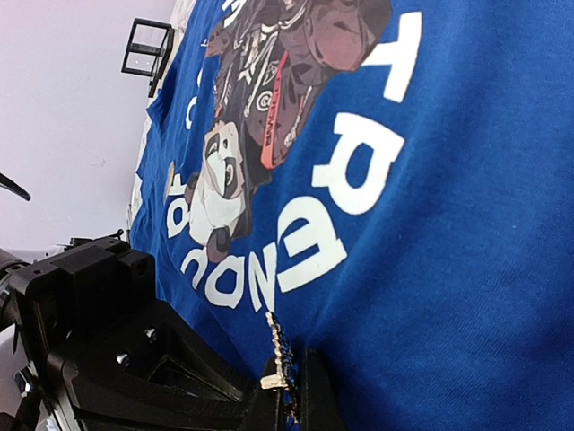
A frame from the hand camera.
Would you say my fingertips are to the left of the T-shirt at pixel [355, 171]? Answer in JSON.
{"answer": true}
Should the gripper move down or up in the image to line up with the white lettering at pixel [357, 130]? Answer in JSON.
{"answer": "up"}
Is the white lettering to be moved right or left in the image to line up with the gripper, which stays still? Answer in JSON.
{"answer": "left"}
